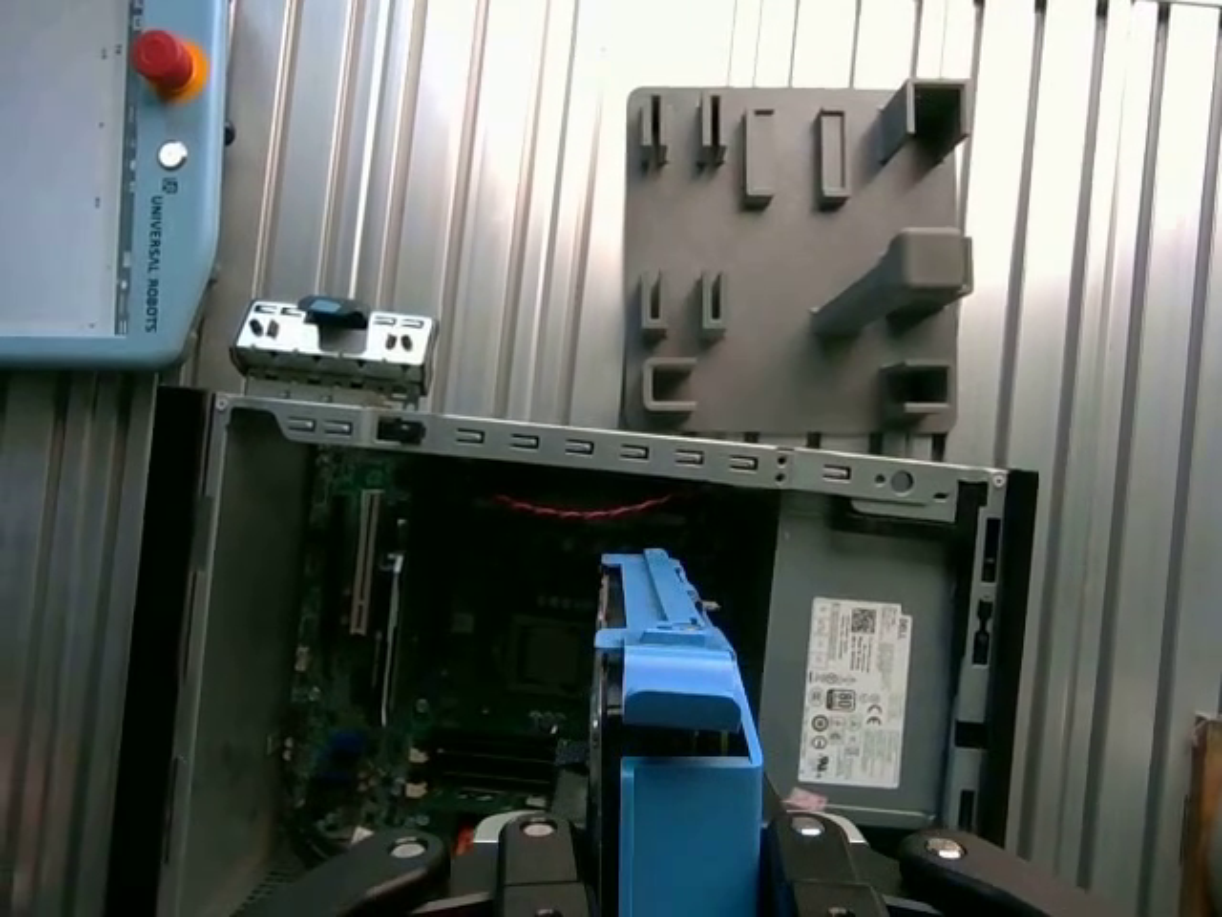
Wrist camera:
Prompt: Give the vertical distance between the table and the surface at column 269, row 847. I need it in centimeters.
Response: 2.6

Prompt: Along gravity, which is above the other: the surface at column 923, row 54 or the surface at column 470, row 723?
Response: surface at column 470, row 723

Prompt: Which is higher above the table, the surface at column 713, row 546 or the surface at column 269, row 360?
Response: surface at column 269, row 360

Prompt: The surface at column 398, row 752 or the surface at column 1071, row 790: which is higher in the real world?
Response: surface at column 398, row 752

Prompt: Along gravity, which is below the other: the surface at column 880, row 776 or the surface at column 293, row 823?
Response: surface at column 293, row 823

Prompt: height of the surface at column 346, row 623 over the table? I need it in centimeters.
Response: 2.7

